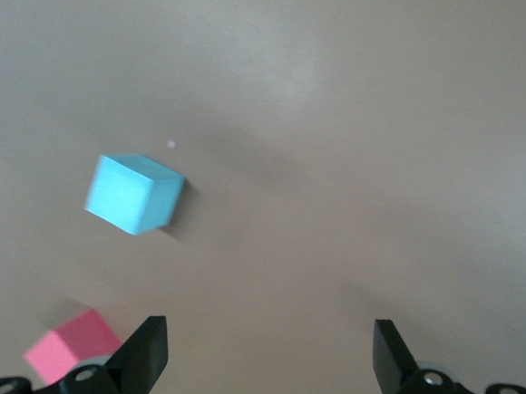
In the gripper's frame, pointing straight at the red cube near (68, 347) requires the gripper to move down.
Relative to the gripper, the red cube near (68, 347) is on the left.
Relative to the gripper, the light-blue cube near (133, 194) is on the left.
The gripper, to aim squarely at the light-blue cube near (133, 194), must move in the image up.
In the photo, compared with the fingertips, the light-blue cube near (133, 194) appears higher.
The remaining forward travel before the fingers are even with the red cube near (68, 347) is 22 cm.
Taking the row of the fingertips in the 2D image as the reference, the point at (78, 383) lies below it.
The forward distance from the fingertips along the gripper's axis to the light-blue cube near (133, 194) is 18 cm.
